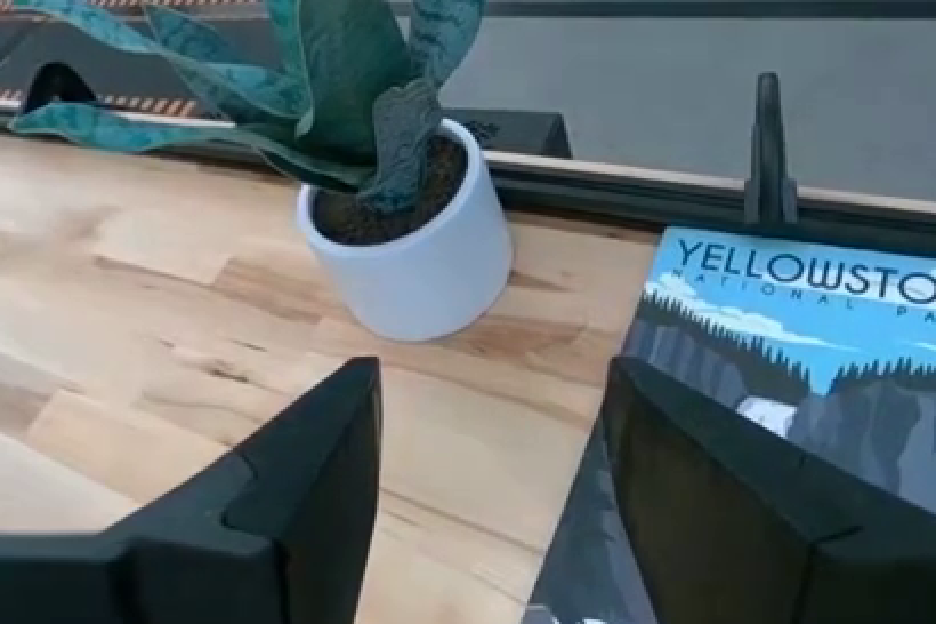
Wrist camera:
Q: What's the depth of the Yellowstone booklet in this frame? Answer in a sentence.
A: The camera is 320 millimetres from the Yellowstone booklet.
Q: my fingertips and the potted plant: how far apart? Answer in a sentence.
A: That's about 251 millimetres.
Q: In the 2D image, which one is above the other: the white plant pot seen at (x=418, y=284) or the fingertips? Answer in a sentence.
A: In the 2D image, the white plant pot seen at (x=418, y=284) is above the fingertips.
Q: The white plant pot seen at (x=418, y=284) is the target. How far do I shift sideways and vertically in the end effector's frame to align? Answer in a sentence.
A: Go 13 millimetres to the left and 79 millimetres down.
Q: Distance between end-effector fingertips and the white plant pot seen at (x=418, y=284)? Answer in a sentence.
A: The gap is 257 millimetres.
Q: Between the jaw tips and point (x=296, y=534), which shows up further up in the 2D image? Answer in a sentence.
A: The jaw tips are further up in the 2D image.
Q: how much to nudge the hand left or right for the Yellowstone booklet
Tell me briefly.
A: Maybe 180 millimetres to the right.
